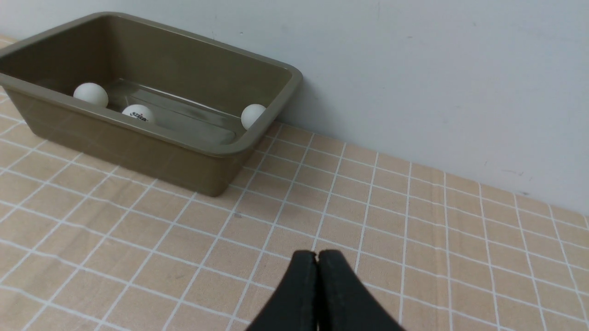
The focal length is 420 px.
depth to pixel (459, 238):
491 millimeters
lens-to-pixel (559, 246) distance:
511 millimeters
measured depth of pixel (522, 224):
533 millimeters
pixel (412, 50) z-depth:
512 millimeters
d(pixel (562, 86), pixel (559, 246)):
192 millimeters
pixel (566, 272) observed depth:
479 millimeters
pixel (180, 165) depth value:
436 millimeters
